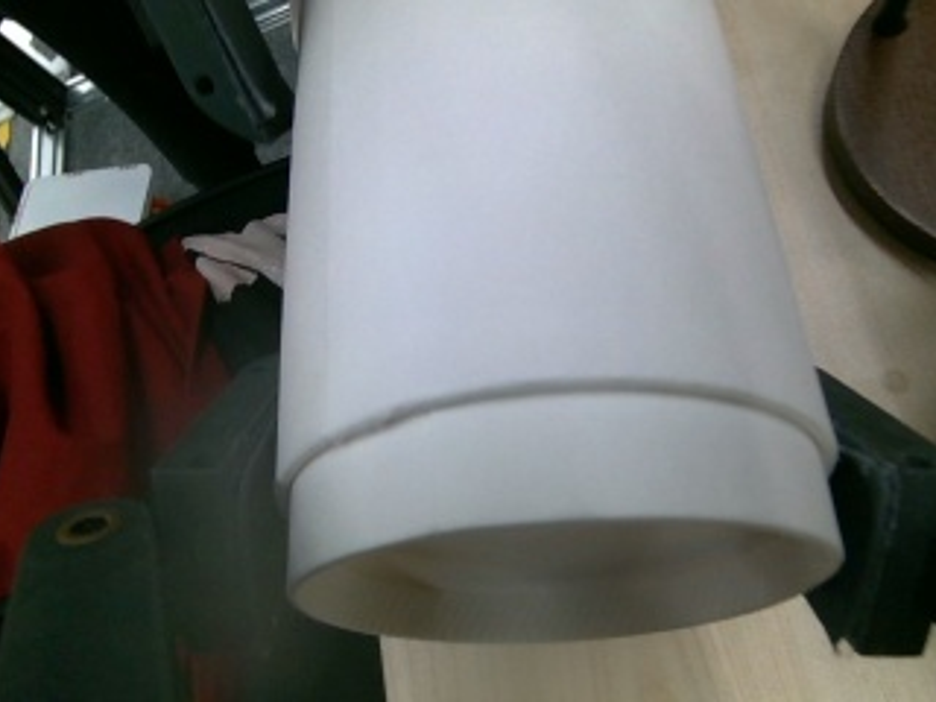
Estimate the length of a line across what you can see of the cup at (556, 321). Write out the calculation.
Physical span ≈ 5.4 cm
Edges: (282, 321), (799, 321)
Span in the image = 799 - 282 = 517 px
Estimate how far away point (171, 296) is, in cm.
31.4
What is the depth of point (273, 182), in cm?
41.6
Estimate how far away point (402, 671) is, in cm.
17.7
